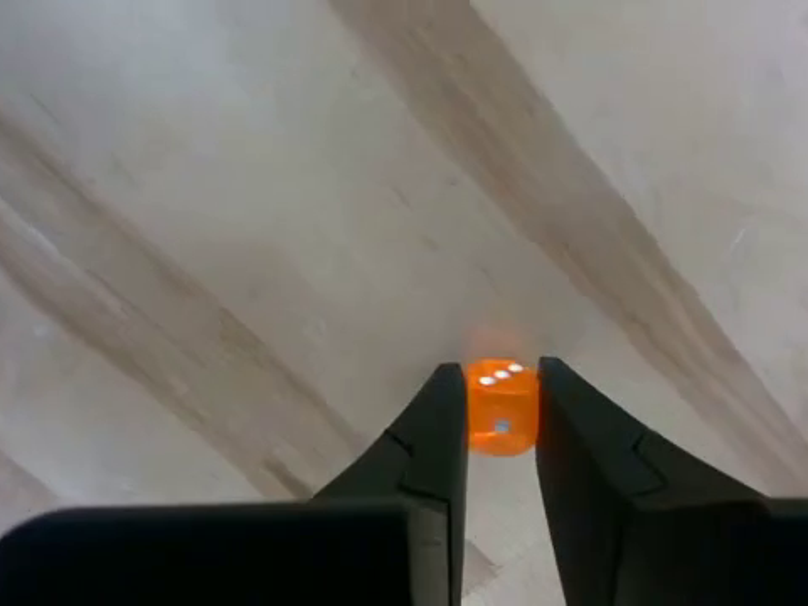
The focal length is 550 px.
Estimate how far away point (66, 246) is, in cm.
11.0
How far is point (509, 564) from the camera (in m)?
0.138
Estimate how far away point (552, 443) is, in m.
0.087
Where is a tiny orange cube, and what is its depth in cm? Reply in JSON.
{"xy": [500, 381], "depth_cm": 10.6}
